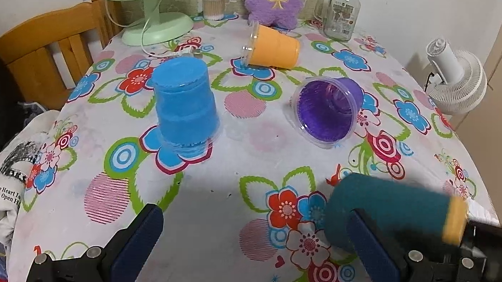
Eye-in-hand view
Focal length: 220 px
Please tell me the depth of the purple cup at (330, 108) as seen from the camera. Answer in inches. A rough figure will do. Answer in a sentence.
The purple cup at (330, 108) has a depth from the camera of 11 inches.
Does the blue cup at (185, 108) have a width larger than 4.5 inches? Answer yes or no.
No
